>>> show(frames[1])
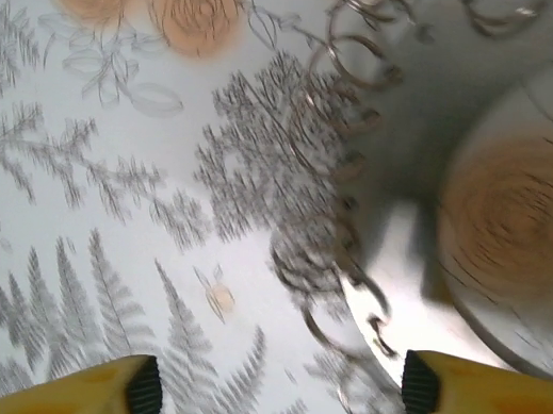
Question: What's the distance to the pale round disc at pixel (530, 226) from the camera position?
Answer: 99 millimetres.

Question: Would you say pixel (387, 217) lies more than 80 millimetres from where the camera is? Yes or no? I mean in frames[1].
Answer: Yes.

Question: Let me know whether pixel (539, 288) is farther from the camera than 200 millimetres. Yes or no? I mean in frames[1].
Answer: No.

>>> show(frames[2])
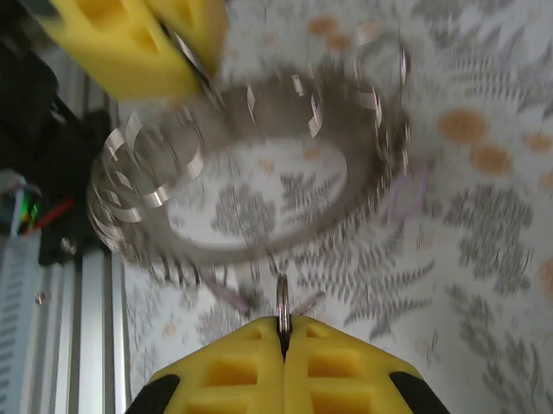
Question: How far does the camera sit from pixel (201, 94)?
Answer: 103 millimetres.

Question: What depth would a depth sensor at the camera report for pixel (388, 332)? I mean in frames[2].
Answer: 223 millimetres.

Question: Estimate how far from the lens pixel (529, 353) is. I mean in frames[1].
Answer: 105 millimetres.

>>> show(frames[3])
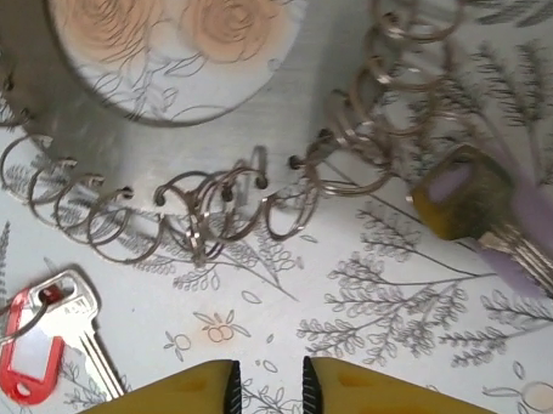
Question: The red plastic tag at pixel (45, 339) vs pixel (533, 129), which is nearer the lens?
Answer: Pixel (533, 129).

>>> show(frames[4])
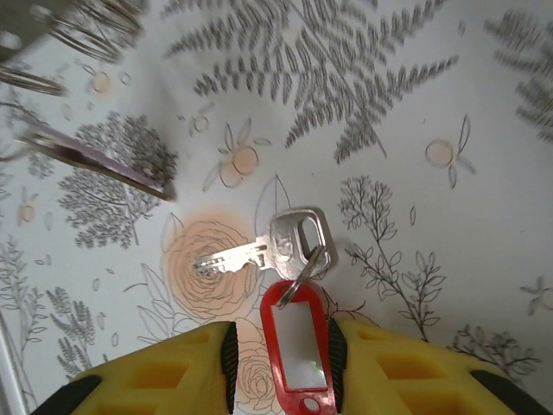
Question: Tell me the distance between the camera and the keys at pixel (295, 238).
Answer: 119 millimetres.

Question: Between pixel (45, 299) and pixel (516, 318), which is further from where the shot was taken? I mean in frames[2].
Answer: Pixel (45, 299).

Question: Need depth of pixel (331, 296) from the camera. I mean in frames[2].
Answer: 243 millimetres.

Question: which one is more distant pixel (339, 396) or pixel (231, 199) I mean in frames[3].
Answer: Pixel (231, 199).

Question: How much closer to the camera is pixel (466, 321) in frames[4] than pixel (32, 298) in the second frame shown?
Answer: 203 millimetres.

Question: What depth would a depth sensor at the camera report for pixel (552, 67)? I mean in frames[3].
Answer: 117 millimetres.

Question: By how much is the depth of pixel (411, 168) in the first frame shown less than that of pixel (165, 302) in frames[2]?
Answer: 164 millimetres.

